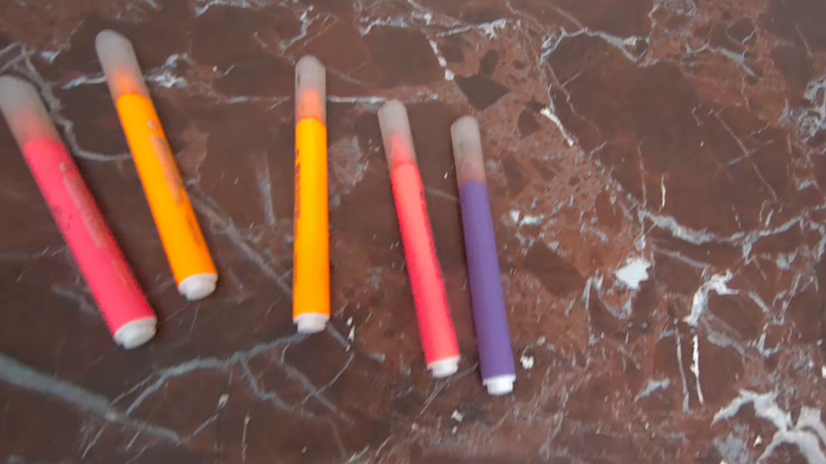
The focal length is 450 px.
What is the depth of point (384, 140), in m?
0.235
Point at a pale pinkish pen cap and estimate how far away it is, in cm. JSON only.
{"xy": [17, 97], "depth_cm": 20.4}
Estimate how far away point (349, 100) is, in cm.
24.8
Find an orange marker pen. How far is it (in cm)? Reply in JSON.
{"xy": [142, 127], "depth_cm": 21.0}
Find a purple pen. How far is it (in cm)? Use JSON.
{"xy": [476, 205], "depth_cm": 22.8}
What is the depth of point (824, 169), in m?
0.293
